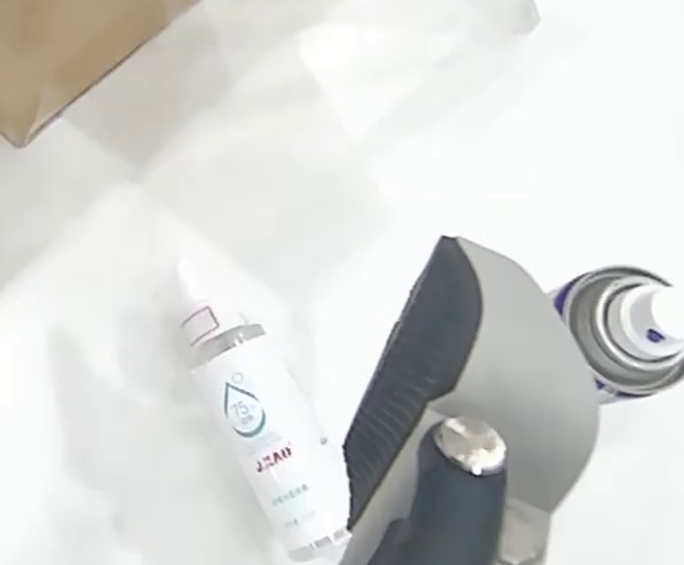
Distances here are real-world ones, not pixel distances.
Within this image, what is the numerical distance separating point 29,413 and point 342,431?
149 mm

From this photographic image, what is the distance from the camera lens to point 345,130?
348 mm

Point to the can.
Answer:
(630, 325)

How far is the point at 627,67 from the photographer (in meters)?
0.386

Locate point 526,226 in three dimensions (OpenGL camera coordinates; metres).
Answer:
(0.087, 0.026, -0.351)

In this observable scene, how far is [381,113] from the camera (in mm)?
354

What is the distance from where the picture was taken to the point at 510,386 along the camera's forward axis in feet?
0.315

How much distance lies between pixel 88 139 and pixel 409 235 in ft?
0.579

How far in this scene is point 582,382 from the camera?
9.8 cm

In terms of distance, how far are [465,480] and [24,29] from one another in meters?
0.252

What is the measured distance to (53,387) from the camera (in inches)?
11.48

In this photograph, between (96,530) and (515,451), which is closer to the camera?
(515,451)

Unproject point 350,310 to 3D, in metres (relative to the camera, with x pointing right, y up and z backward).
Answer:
(0.002, -0.016, -0.325)

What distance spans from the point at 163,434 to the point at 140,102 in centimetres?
17.7

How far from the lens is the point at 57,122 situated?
321 millimetres

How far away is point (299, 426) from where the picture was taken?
26.6cm

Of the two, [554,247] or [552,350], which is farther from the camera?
[554,247]

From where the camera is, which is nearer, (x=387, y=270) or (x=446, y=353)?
(x=446, y=353)
